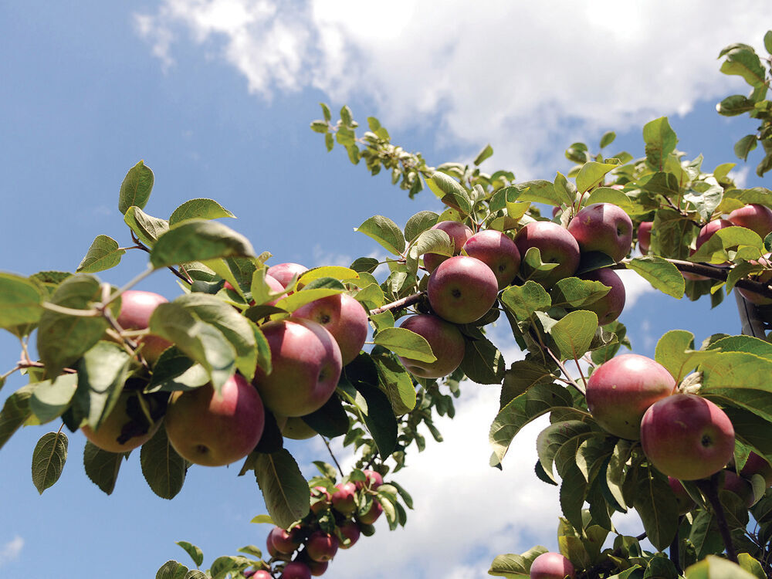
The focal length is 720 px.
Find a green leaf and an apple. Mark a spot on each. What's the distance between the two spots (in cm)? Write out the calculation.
Green leaf: at (198, 244), depth ~ 48.1 cm
Apple: at (215, 422), depth ~ 53.5 cm
Gap across the image ~ 12.9 cm
Depth gap = 53.5 - 48.1 = 5.4 cm
Distance = sqrt(gap across the image**2 + depth gap**2) = sqrt(12.9**2 + 5.4**2) = 14.0 cm
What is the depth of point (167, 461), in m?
0.64
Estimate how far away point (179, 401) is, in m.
0.55
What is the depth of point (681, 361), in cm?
69.4
